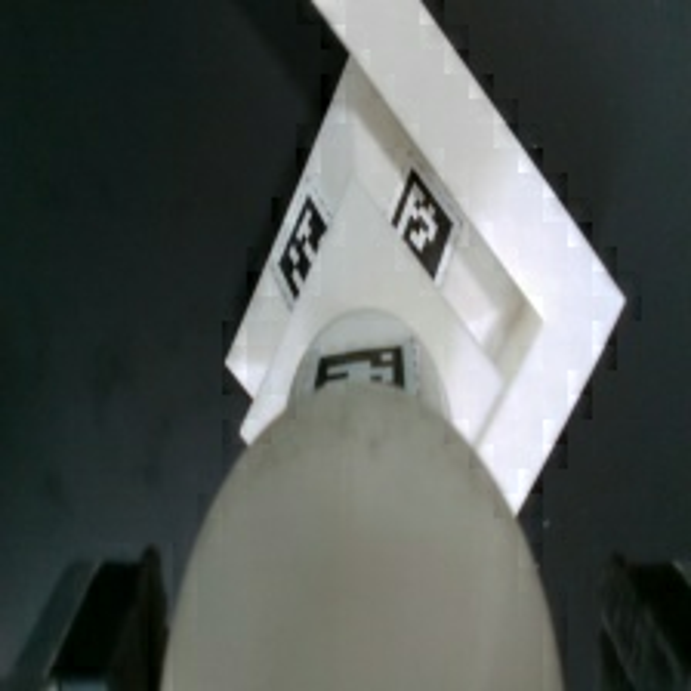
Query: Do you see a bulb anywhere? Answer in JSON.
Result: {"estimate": true}
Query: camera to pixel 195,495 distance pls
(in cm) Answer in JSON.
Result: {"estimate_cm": 21.7}
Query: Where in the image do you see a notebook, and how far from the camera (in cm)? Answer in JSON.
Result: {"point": null, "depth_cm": null}
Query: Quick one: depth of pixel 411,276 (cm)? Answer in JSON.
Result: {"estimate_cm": 13.8}
